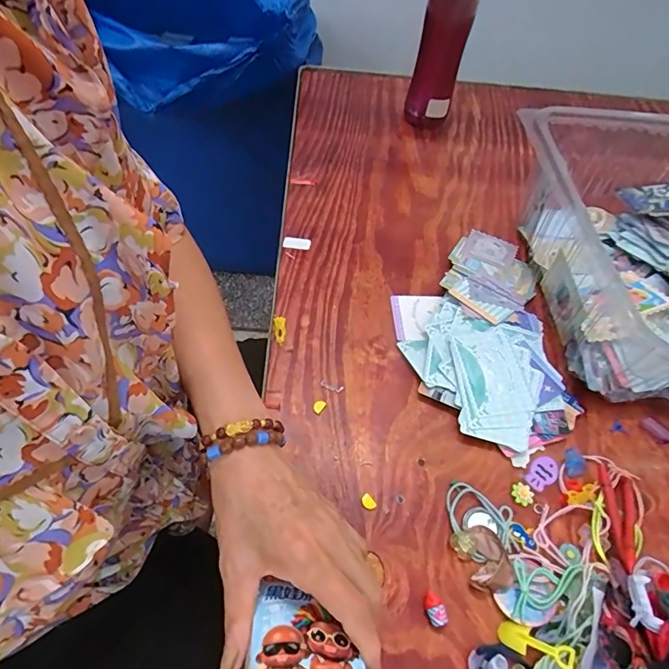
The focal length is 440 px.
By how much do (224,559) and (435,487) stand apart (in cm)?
18.9

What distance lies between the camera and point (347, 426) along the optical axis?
0.402 m

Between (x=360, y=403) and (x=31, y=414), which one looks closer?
(x=31, y=414)

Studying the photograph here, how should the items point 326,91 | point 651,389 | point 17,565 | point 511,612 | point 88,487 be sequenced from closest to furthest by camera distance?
1. point 17,565
2. point 88,487
3. point 511,612
4. point 651,389
5. point 326,91

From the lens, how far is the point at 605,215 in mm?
555

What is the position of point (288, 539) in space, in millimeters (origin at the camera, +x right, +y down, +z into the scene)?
(-27, 120, 258)

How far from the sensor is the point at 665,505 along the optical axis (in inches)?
15.33

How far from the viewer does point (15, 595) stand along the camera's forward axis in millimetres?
206

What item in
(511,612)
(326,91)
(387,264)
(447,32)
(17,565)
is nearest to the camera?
(17,565)

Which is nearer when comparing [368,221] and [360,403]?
[360,403]

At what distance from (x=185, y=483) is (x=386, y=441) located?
186 millimetres

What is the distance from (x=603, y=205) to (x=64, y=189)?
60.3 cm

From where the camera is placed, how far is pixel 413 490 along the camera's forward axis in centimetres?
37.5

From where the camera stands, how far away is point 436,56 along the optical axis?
0.623m

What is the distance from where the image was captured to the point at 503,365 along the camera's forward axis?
42.8 cm

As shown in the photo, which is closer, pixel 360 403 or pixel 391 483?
pixel 391 483

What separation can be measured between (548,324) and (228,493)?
38.2 cm

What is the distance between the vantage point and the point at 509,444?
1.284 feet

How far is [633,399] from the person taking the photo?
0.420 metres

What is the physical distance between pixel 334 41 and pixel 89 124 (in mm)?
842

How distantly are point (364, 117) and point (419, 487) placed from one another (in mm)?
576

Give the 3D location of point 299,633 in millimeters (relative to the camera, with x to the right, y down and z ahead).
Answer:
(-20, 171, 251)

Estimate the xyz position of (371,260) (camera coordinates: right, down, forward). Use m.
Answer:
(0.044, -0.088, 0.525)
